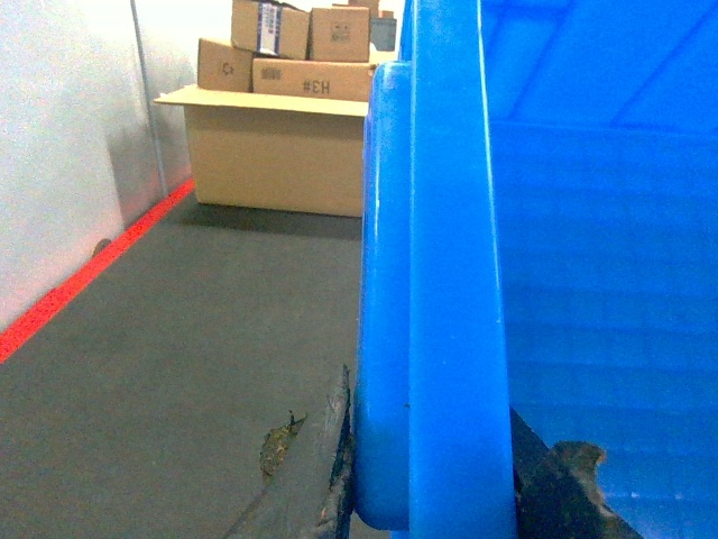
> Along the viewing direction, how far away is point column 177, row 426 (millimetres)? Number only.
486
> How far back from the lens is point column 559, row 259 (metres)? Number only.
0.265
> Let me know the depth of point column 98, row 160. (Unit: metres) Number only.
0.837
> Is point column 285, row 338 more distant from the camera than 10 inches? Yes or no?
yes
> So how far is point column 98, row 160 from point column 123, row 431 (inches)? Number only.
22.9
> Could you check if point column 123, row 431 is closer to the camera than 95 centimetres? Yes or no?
yes
